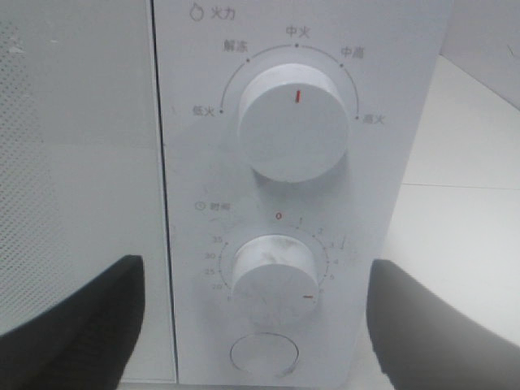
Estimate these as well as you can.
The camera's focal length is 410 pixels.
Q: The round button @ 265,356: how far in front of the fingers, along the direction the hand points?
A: Roughly 2.5 inches.
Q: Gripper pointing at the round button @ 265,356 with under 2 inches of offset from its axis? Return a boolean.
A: False
